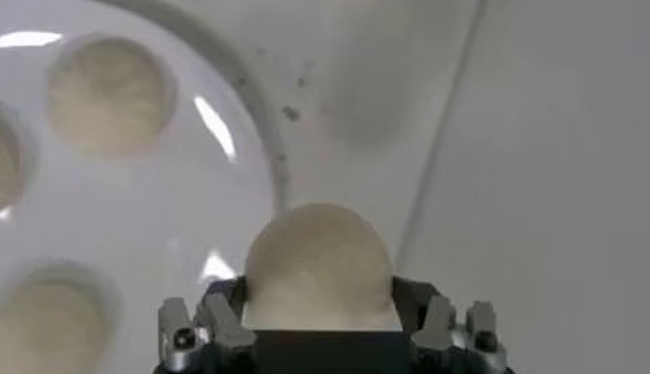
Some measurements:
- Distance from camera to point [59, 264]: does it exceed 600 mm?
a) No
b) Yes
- a
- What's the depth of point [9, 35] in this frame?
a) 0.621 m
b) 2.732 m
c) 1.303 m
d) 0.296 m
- d
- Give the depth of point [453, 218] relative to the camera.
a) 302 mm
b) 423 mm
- b
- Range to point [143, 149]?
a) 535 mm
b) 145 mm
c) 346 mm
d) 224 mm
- c
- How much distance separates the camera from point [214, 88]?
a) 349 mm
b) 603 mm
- a
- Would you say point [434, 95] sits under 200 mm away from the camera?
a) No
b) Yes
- a
